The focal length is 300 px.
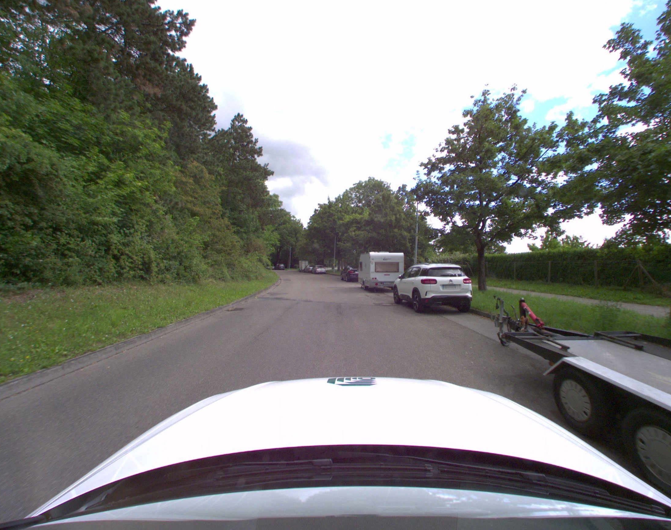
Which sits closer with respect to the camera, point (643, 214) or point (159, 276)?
point (643, 214)

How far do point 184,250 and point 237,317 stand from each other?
4691 mm

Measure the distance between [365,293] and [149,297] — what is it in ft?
35.6

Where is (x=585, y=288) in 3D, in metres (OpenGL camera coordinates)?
(14.00, -1.31, -15.90)

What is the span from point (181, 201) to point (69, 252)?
552 centimetres

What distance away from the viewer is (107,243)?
359 inches

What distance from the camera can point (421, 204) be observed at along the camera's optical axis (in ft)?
50.8

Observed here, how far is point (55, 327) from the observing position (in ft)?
18.9

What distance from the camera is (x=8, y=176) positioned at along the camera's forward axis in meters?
6.16

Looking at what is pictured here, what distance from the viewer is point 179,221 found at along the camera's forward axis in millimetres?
13216

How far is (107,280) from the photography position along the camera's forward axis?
29.1 ft

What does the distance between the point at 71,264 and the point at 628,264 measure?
22590 mm

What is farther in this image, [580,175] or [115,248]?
[115,248]

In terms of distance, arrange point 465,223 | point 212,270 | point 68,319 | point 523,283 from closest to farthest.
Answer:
point 68,319 → point 465,223 → point 212,270 → point 523,283

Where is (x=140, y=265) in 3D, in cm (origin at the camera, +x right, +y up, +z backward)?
(-656, -3, -1026)

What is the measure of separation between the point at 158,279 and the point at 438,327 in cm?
949

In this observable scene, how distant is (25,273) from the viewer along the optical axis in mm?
6906

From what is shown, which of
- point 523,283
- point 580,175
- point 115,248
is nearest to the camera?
point 580,175

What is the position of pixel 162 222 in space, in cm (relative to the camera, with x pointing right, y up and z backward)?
(-637, 156, -1121)

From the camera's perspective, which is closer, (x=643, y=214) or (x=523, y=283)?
(x=643, y=214)

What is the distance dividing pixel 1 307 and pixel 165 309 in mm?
3050

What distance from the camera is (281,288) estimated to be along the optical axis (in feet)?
71.6

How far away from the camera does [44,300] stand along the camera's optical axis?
6.64 meters
